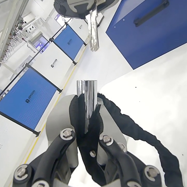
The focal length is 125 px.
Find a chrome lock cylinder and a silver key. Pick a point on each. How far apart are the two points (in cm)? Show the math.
Chrome lock cylinder: pixel (87, 93), depth ≈ 11.3 cm
Silver key: pixel (93, 33), depth ≈ 10.3 cm
Offset across the image ≈ 4.9 cm
Depth offset = 11.3 - 10.3 = 1.0 cm
Straight-line distance = √(offset across the image² + depth offset²) = √(4.9² + 1.0²) = 5.0 cm
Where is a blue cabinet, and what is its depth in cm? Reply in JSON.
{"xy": [163, 12], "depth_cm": 47.0}
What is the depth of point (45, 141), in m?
2.46
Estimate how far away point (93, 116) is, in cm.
11.2
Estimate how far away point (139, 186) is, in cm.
6.0
